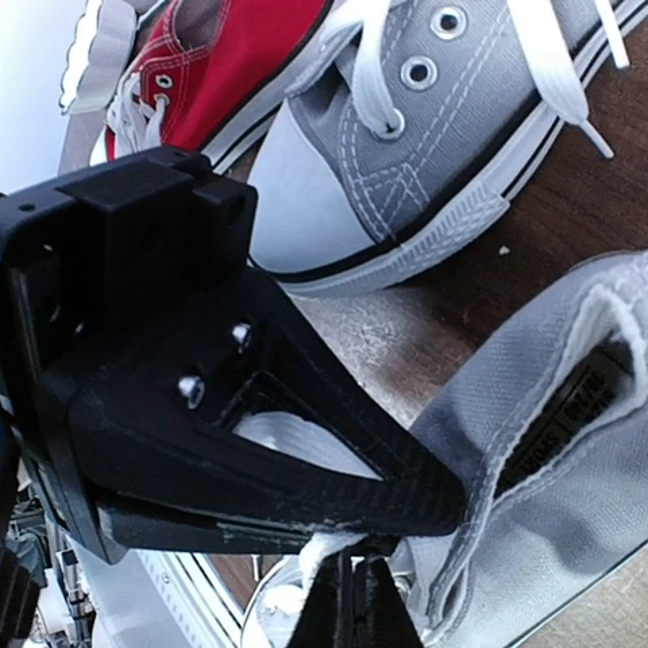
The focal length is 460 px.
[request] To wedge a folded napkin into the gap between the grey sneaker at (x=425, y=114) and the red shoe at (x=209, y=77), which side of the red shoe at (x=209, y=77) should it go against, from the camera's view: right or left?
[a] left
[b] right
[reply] b
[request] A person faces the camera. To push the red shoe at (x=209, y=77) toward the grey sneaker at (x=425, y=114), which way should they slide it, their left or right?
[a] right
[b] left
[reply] b
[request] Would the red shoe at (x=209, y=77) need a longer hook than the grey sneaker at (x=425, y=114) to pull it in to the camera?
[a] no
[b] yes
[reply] b
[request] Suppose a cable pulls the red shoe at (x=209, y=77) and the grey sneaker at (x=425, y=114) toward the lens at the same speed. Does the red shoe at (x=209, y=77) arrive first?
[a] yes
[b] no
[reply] b
